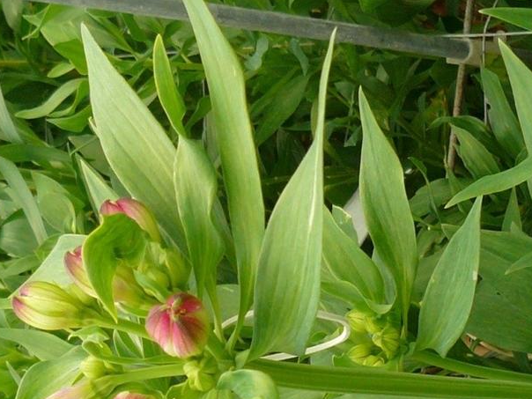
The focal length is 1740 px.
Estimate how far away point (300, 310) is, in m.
0.498
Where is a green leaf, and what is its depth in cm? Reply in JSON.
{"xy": [227, 133], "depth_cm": 50.3}
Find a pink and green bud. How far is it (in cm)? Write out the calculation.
Pixel: (49, 306)
Opposite edges: (13, 299), (87, 314)
Size in the image = √((87 − 13)² + (314 − 299)²) = 76 px
Actual size ≈ 2.4 cm
Distance = focal length × actual size ÷ size in the image = 1740 × 2.4 ÷ 76 = 54.9 cm
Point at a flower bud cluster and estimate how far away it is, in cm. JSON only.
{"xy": [92, 397], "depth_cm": 51.9}
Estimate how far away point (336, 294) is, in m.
0.634
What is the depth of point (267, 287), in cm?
50.7
